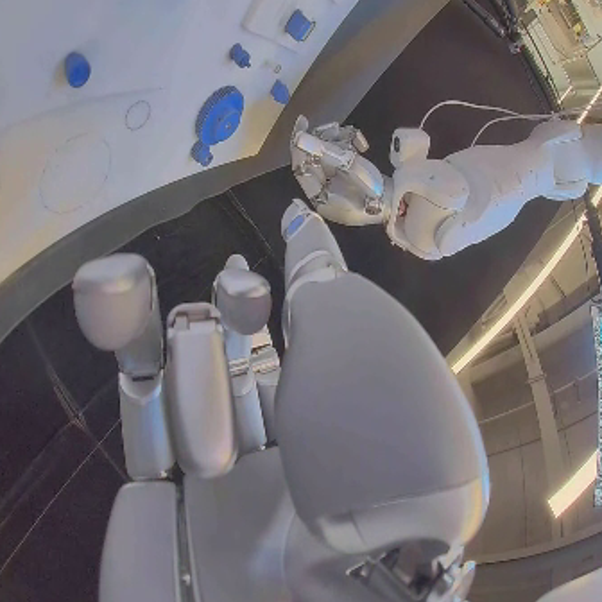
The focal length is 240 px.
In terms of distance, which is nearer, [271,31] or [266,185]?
[271,31]

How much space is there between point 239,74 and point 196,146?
8.0 centimetres

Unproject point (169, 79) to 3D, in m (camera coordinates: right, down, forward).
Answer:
(-0.106, -0.141, 0.146)

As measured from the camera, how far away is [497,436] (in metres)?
2.01

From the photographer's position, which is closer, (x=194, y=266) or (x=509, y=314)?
(x=194, y=266)

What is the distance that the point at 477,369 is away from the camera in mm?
2226

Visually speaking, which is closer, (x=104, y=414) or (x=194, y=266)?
(x=104, y=414)

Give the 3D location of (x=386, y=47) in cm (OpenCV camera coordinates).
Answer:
(18.6, -45.3, 40.4)

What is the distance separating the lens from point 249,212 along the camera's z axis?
894 millimetres

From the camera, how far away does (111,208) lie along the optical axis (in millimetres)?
196

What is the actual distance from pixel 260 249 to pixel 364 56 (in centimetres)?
66.5

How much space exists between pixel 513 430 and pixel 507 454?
222 millimetres

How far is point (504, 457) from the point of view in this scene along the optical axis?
74.00 inches

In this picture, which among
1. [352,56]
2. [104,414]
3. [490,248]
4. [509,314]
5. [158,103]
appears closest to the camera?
[158,103]

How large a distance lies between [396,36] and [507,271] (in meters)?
1.16

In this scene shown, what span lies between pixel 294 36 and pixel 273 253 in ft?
2.46

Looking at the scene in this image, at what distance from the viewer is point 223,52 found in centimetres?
16.8

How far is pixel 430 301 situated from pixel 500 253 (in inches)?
17.96

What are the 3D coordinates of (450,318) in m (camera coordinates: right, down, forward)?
(0.782, 0.072, 1.118)

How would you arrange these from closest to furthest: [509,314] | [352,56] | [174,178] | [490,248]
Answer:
[174,178], [352,56], [490,248], [509,314]

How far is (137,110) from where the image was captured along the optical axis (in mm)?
142

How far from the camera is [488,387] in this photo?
2.14m

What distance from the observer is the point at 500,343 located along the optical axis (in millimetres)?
2091
